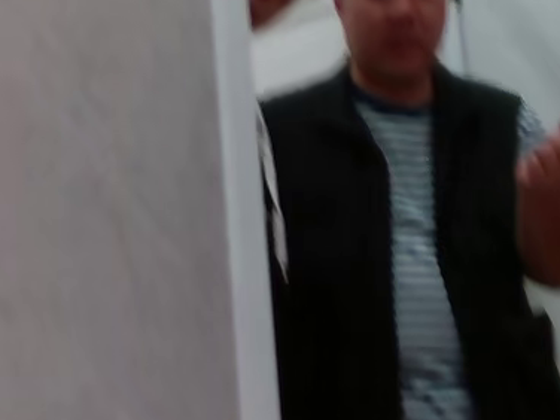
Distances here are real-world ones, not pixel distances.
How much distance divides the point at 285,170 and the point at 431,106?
0.850 feet

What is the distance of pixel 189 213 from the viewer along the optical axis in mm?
841

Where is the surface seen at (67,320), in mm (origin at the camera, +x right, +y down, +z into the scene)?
(-162, 85, 704)

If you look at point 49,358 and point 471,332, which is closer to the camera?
point 49,358

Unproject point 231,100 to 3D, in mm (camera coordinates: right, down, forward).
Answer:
(-49, -111, 918)

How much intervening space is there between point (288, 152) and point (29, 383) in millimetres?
658

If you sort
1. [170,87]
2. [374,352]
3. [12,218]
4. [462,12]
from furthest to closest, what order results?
1. [462,12]
2. [374,352]
3. [170,87]
4. [12,218]

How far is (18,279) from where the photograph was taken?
0.674 meters

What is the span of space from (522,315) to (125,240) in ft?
2.451

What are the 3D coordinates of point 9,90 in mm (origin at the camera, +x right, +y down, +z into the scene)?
(-205, -91, 694)

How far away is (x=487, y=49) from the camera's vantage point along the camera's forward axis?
1607 mm

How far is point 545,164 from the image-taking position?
1.198 m

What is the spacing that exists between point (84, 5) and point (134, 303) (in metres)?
0.256

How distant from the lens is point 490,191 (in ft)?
4.359

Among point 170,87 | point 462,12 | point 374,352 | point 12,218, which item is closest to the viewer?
point 12,218

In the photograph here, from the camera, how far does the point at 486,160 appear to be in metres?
1.343

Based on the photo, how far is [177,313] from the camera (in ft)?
2.665

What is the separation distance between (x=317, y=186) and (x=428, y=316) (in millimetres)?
241

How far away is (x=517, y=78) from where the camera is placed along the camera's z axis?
1.653 meters

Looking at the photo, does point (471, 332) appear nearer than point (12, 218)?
No

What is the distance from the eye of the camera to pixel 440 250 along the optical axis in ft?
4.254

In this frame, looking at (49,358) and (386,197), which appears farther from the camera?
(386,197)

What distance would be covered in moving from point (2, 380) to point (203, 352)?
223mm
